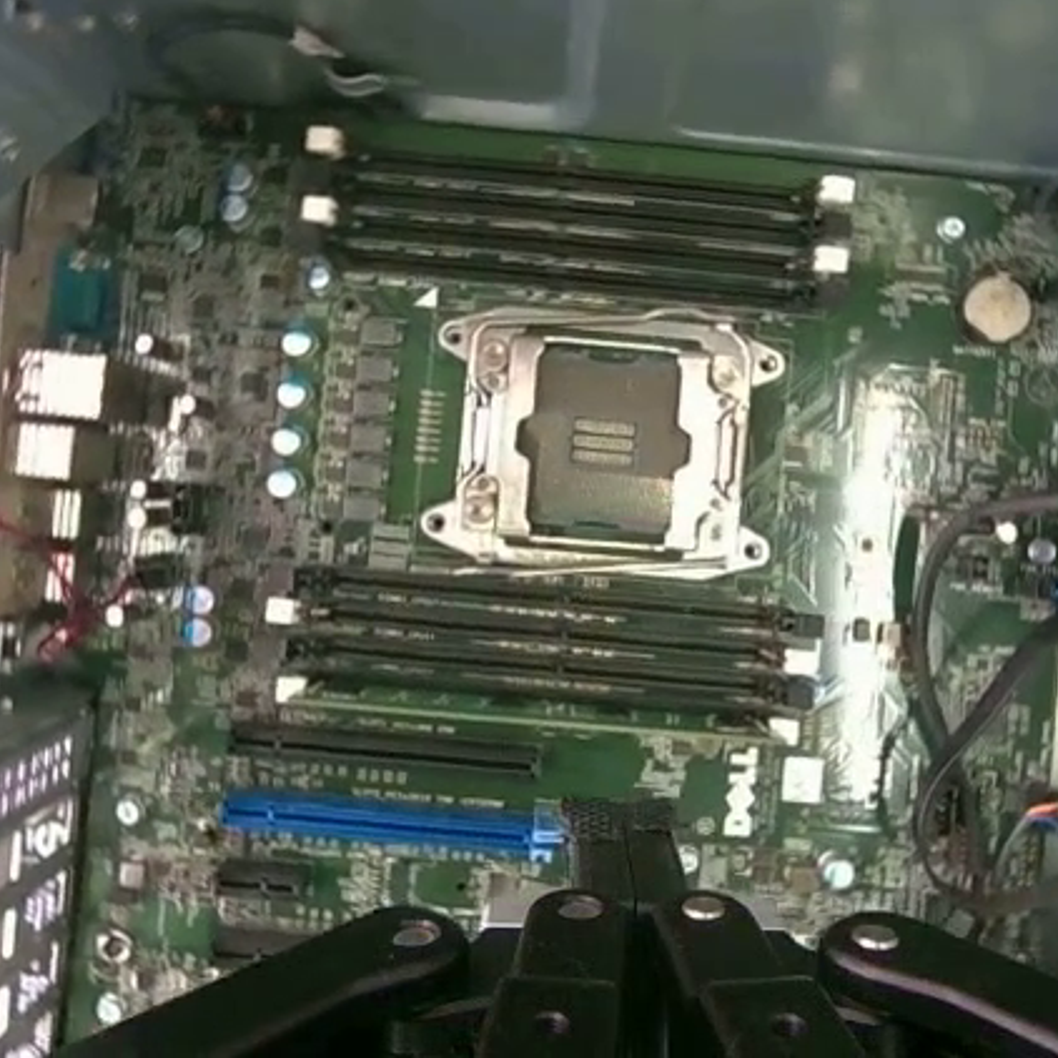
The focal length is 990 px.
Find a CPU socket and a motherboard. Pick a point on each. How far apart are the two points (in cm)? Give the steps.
CPU socket: at (605, 419), depth ~ 29.7 cm
Motherboard: at (532, 492), depth ~ 29.5 cm
Offset across the image ~ 3.1 cm
Depth offset = 29.7 - 29.5 = 0.2 cm
Total distance = sqrt(offset across the image**2 + depth offset**2) = sqrt(3.1**2 + 0.2**2) = 3.1 cm
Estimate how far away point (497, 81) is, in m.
0.276
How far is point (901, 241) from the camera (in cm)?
30.2
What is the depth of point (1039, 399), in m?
0.301
